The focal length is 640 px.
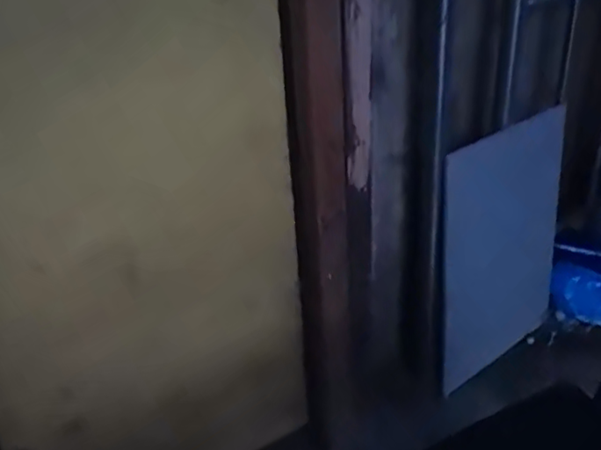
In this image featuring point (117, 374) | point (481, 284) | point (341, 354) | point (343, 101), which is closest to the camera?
point (343, 101)

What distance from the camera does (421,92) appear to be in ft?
3.879

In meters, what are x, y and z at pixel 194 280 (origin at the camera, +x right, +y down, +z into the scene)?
(-0.170, 0.089, 1.017)

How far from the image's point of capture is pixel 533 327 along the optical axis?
1685 mm

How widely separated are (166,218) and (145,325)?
0.234 meters

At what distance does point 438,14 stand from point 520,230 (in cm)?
62.6

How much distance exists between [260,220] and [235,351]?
289mm

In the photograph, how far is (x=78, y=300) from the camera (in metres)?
0.917

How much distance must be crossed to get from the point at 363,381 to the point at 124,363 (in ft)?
1.923

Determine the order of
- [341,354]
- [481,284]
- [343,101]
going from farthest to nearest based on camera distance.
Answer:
1. [481,284]
2. [341,354]
3. [343,101]

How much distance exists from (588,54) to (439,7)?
2.324 feet

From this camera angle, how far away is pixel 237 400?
4.034 ft

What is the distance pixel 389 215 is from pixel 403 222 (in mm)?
40

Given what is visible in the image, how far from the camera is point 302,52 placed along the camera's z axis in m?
0.903

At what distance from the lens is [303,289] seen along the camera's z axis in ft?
3.825

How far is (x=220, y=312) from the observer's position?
3.583 feet

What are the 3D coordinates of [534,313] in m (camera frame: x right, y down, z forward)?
(0.611, 0.230, 1.657)

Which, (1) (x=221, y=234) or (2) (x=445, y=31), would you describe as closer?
(1) (x=221, y=234)

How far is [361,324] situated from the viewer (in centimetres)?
131.1

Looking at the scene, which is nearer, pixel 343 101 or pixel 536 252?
pixel 343 101

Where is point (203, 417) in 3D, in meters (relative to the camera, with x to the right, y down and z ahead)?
(-0.185, 0.368, 1.211)

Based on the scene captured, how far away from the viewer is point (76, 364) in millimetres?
1002

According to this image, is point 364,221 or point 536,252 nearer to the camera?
point 364,221
